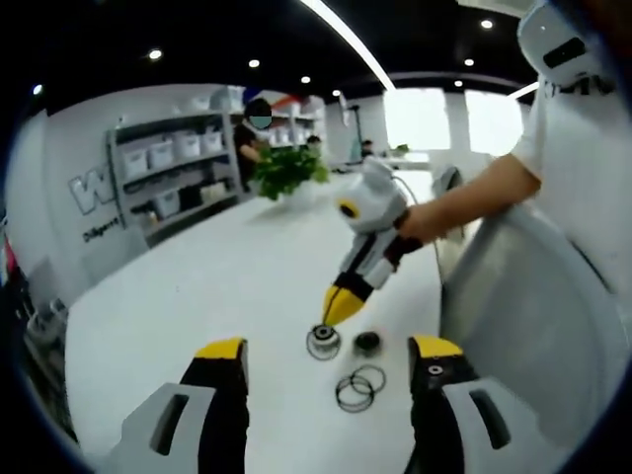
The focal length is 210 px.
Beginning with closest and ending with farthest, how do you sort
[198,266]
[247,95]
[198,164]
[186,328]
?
1. [186,328]
2. [198,266]
3. [198,164]
4. [247,95]

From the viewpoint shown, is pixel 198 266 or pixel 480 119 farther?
pixel 480 119

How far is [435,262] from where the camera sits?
1.389 ft

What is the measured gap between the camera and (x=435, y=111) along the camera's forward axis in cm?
365.7

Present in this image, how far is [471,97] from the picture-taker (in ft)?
9.955

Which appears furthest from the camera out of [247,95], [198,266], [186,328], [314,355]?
[247,95]

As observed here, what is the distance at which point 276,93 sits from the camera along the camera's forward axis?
3.298 meters

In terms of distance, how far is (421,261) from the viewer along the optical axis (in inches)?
17.26

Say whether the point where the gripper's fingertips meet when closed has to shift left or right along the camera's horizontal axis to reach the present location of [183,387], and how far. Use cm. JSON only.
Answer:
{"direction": "left", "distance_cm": 5.8}

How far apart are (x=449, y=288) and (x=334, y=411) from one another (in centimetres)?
28.9

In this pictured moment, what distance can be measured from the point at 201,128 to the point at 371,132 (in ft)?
12.918

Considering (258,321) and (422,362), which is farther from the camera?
(258,321)

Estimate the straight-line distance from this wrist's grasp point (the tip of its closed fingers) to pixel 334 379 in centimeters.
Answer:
16.1

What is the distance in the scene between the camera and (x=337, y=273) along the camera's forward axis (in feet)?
1.476

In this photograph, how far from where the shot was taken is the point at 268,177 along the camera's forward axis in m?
0.839

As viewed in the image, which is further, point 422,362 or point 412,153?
point 412,153

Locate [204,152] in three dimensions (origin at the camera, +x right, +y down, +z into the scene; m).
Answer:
(-1.345, -1.024, 1.956)

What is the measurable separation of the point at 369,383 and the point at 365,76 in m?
5.197

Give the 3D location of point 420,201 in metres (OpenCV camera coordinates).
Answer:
(0.419, -0.175, 0.826)

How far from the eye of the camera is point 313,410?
0.616 ft

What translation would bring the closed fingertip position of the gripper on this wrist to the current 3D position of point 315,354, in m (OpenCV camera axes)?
(-0.014, 0.100, 0.153)

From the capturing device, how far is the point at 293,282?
43.7 cm

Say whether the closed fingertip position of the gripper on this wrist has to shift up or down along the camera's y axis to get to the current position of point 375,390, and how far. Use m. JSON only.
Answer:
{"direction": "down", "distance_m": 0.120}

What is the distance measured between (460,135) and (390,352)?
5.264 metres

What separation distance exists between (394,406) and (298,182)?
833 mm

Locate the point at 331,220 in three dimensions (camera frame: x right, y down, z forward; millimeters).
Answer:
(30, -79, 757)

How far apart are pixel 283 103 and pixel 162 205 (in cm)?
285.8
